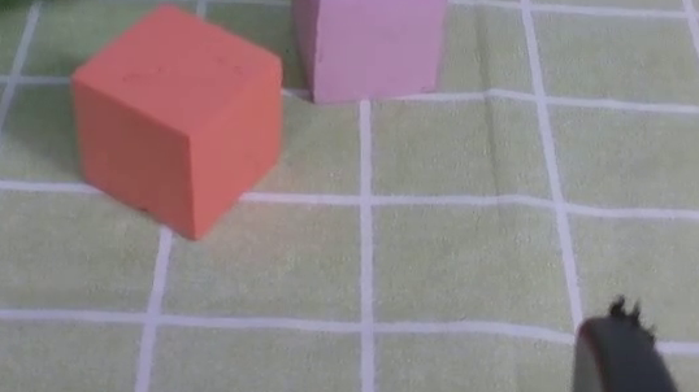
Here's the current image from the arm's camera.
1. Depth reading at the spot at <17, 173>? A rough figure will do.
29cm
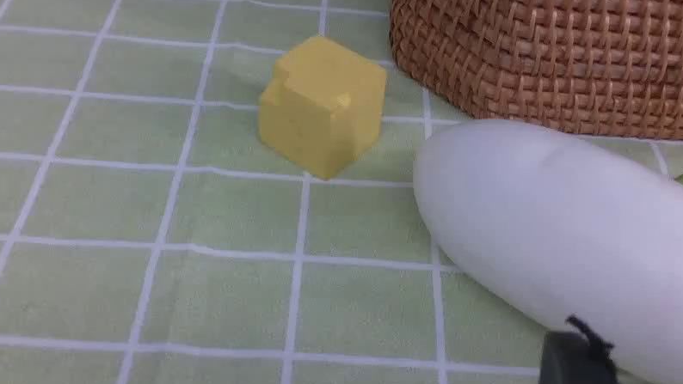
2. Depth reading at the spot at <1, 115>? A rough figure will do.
30cm
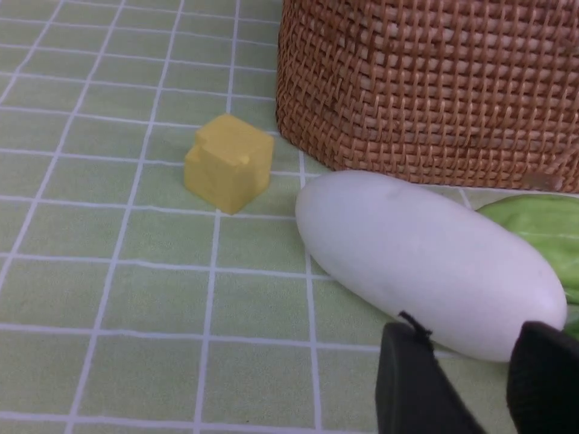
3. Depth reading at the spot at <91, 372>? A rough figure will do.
21cm
